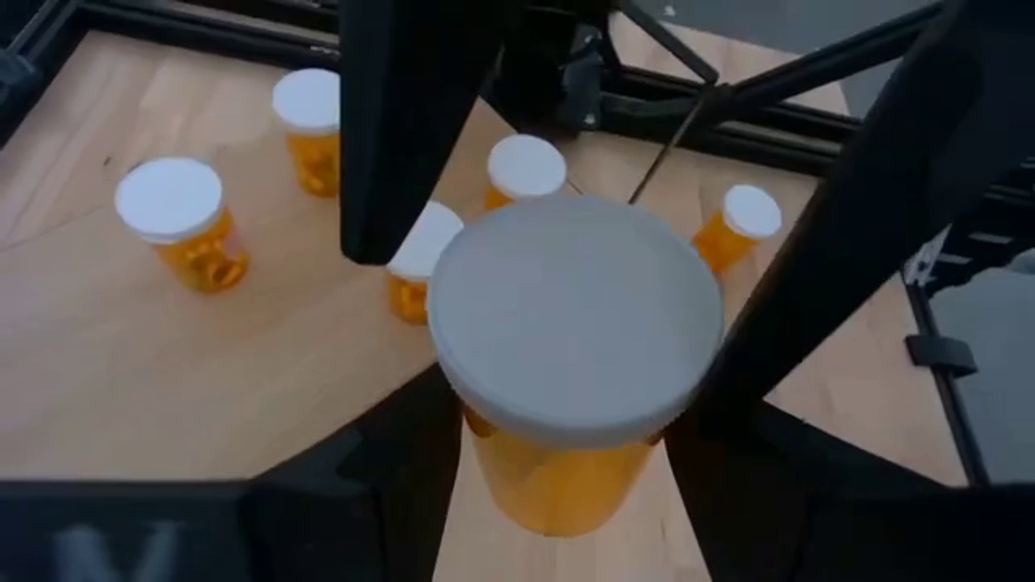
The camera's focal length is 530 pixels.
- In the real world, how wide is the white cap located at x=576, y=299, in centimeters? Answer in a sentence.
- The breadth of the white cap located at x=576, y=299 is about 4.4 cm.
- What depth would a depth sensor at the camera report for the white cap located at x=576, y=299, in centimeters? Answer in a sentence.
- The white cap located at x=576, y=299 is at a depth of 8.0 cm.
